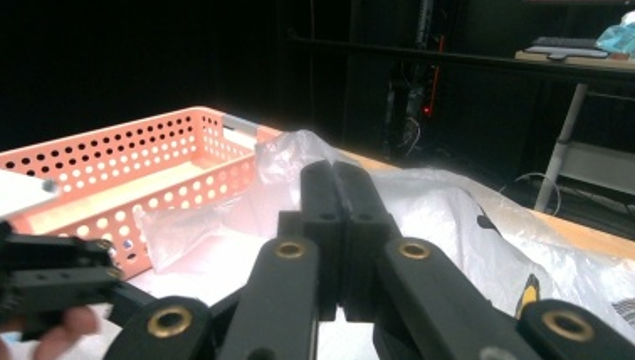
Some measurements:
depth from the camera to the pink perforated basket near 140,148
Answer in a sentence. Along the camera's viewing axis, the pink perforated basket near 140,148 is 497 mm out.
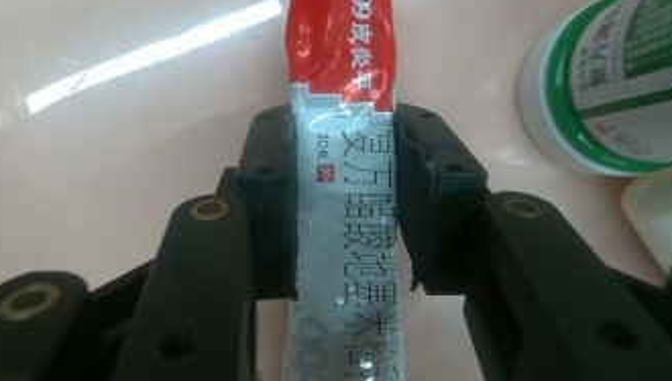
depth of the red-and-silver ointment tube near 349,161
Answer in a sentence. Along the camera's viewing axis, the red-and-silver ointment tube near 349,161 is 92 mm out.
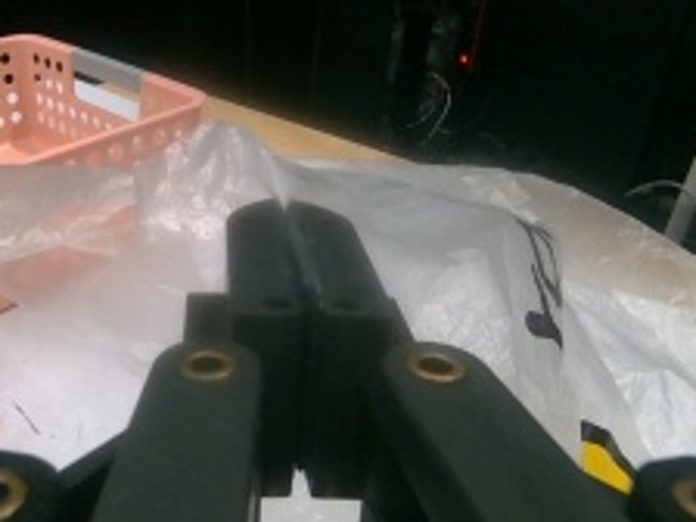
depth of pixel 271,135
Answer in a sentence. Along the camera's viewing axis, pixel 271,135 is 595 mm out.
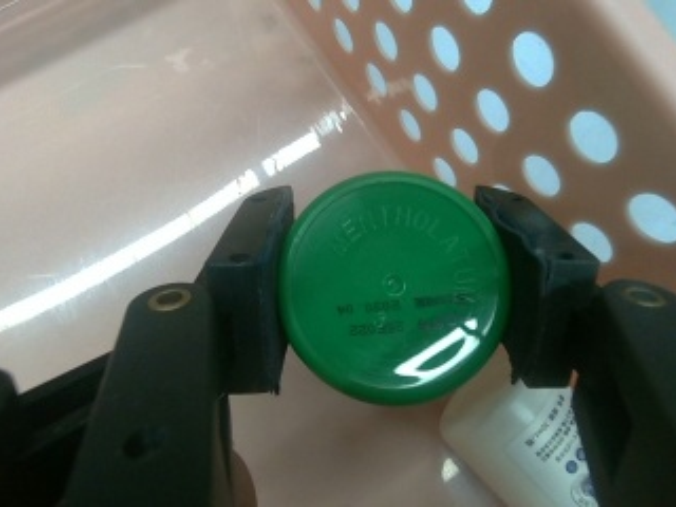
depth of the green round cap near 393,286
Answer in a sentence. Along the camera's viewing axis, the green round cap near 393,286 is 73 mm out.
